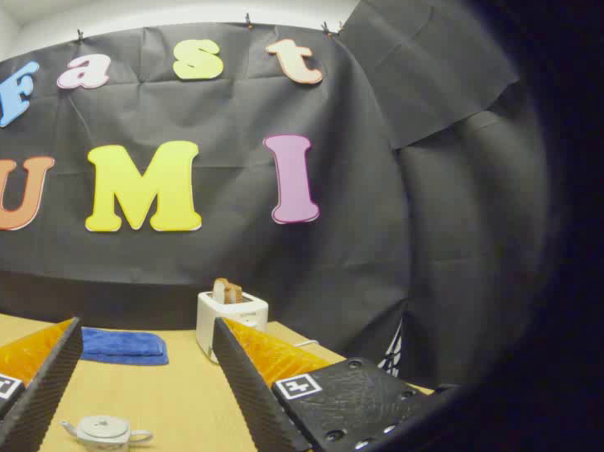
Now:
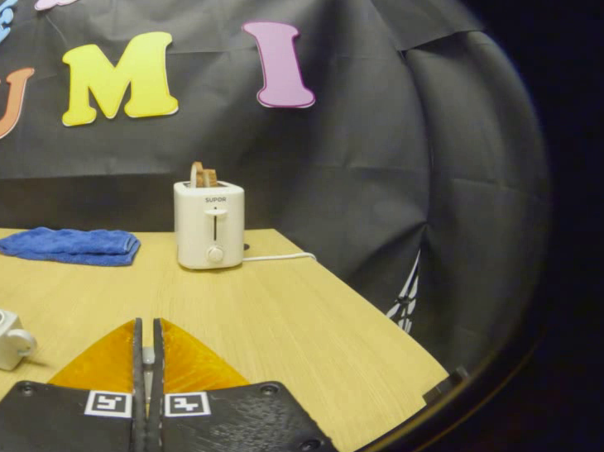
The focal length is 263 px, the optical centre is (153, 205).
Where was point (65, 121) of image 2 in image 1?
[89, 225]
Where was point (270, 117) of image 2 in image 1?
[280, 230]
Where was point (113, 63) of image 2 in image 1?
[140, 171]
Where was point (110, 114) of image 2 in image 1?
[135, 225]
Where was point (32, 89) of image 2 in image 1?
[52, 183]
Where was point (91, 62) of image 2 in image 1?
[118, 166]
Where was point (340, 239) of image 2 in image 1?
[334, 324]
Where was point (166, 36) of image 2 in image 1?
[193, 147]
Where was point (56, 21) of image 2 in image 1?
[80, 107]
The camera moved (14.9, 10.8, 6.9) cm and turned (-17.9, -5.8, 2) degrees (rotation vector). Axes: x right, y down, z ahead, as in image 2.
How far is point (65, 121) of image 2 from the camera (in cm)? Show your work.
In image 1: (89, 225)
Lens distortion: too large to triangulate
Estimated depth ≈ 74.6 cm
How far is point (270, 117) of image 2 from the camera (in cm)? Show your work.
In image 1: (280, 230)
Lens distortion: too large to triangulate
Estimated depth ≈ 59.0 cm
